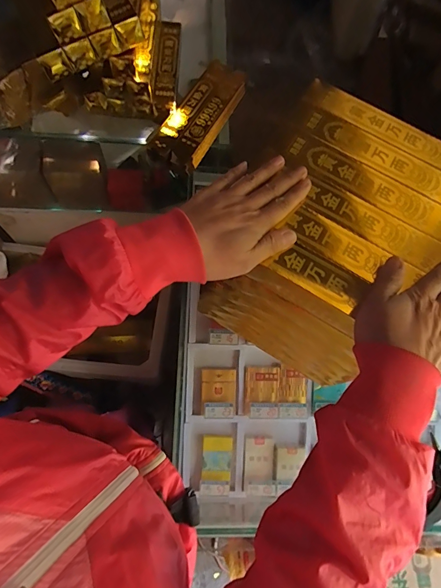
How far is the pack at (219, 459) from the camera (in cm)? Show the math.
Edge pixels: (218, 435), (216, 482)
True span ~ 9.2 cm
Span in pixels = sqrt((218 - 216)**2 + (482 - 435)**2) = 47 px
Focal length ~ 350 px
Distance from the camera = focal length * true span / span in pixels = 350 * 9.2 / 47 = 68.5 cm
